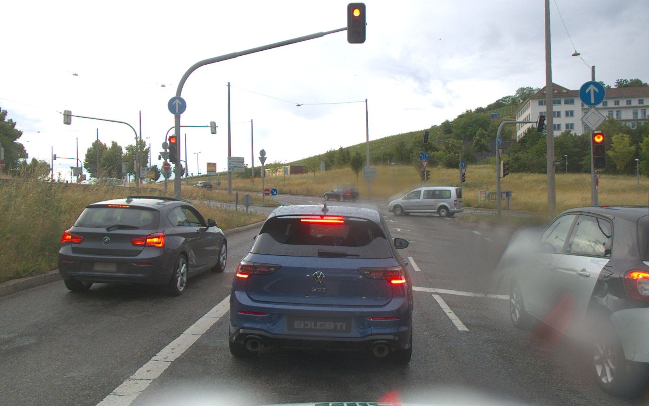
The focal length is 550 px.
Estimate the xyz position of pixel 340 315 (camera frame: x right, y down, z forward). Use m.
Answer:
(0.09, 0.92, 4.55)

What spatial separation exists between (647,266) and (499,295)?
5109 millimetres

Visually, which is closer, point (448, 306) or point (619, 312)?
point (619, 312)

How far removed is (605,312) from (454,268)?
27.3 feet

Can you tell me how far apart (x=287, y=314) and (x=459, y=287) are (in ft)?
20.4

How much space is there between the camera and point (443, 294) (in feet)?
30.6

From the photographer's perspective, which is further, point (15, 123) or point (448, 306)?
point (15, 123)

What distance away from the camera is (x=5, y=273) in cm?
834

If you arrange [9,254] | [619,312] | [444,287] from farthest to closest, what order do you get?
[444,287] → [9,254] → [619,312]

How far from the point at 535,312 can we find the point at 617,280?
2.11 m

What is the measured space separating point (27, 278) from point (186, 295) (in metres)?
2.72

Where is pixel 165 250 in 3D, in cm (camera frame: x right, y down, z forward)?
(-236, 69, 785)

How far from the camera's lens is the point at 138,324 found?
6721mm

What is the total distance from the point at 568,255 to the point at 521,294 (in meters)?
1.54

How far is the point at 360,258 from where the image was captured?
15.4 ft

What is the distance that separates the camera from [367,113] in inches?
2678

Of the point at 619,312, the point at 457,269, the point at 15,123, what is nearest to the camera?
the point at 619,312

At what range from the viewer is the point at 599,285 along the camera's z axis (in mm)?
4892

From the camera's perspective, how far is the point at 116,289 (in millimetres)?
8317

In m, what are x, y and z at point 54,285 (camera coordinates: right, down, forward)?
(-4.48, 1.33, 8.88)

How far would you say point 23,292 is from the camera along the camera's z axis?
824cm

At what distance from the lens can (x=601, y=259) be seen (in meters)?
5.01

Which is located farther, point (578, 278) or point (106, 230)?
point (106, 230)
